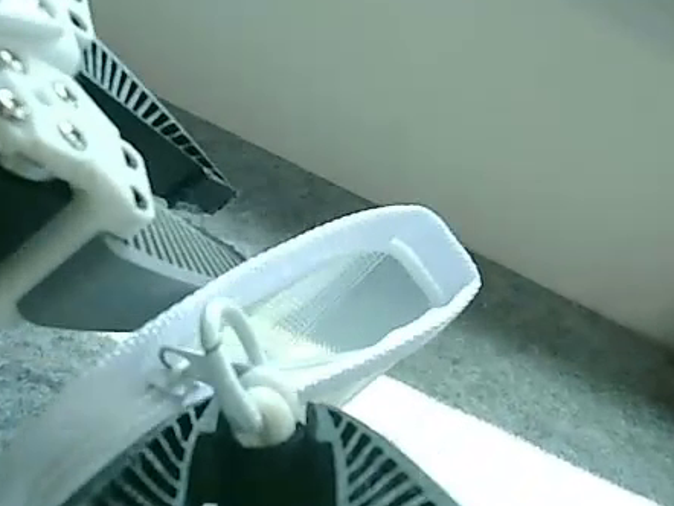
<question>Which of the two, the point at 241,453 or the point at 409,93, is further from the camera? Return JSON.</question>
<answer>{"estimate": "point at 409,93"}</answer>
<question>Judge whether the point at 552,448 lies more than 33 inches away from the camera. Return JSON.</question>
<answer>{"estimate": false}</answer>
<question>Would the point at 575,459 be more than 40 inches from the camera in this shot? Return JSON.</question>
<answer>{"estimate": false}</answer>
